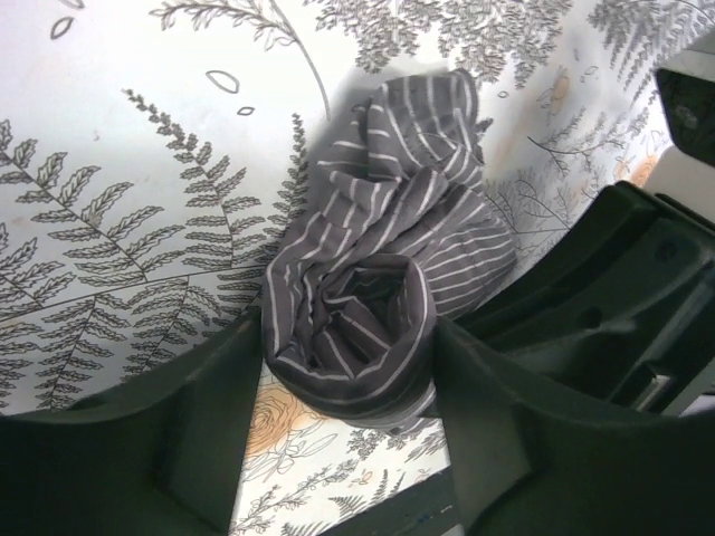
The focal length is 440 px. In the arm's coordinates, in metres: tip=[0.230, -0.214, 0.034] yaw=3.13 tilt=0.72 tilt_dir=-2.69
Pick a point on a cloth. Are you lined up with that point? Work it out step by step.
Cloth: at (403, 245)
Going straight down, the gripper lands at: (344, 324)
Gap right in the picture ≈ 0.024 m
Gap up in the picture ≈ 0.024 m
Picture right, in the arm's axes = (cos(yaw), sin(yaw)) = (cos(3.13), sin(3.13)) = (-1.000, 0.012)
Picture up, in the arm's axes = (-sin(yaw), cos(yaw)) = (-0.012, -1.000)
Move = gap right * picture right + gap up * picture up = 0.024 * (-1.000, 0.012) + 0.024 * (-0.012, -1.000) = (-0.024, -0.024) m
Goal = tip + move = (0.230, -0.214) + (-0.024, -0.024) = (0.206, -0.238) m
Distance to move = sqrt((-0.024)^2 + (-0.024)^2) = 0.034 m
Lined up (within 0.02 m)? 0.034 >= 0.02, so no
